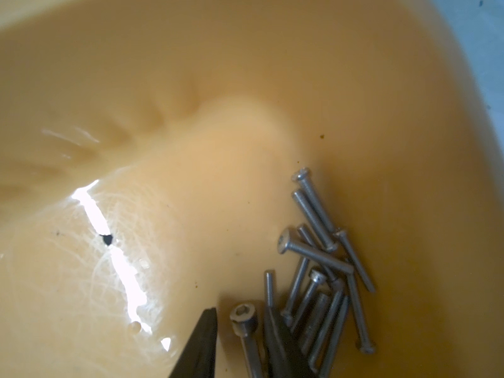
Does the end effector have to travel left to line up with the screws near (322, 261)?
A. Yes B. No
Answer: B
